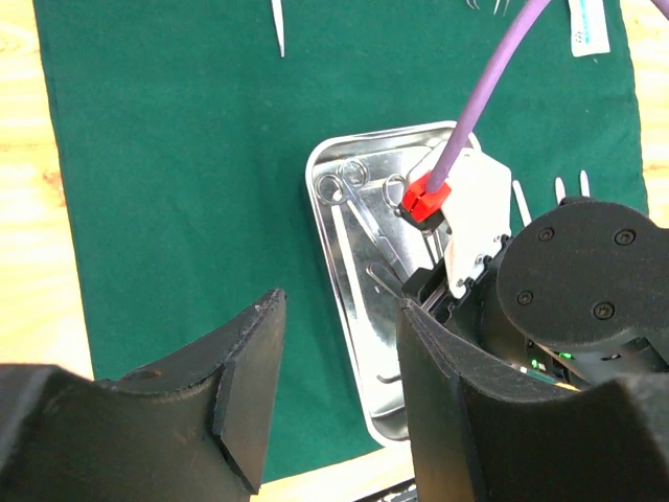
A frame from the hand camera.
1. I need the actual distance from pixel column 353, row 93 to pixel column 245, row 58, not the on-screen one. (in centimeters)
9.4
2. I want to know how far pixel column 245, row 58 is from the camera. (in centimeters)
32.0
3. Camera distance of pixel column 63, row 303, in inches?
10.6
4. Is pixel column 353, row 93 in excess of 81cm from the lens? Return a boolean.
False
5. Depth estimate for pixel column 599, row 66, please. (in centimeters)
46.7
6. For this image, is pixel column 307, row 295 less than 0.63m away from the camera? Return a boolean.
True
